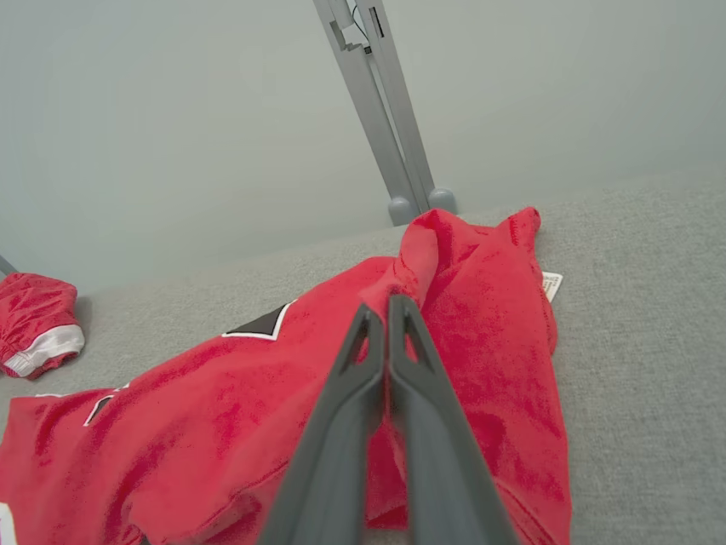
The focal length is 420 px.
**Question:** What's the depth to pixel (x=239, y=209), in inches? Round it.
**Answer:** around 30 in

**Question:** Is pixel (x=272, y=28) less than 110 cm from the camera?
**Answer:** yes

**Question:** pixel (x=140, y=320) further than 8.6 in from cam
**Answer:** yes

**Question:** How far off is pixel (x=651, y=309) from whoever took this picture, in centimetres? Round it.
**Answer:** around 22 cm

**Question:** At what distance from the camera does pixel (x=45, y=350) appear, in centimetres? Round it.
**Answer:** around 39 cm

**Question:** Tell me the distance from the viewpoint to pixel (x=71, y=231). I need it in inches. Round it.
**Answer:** around 35 in

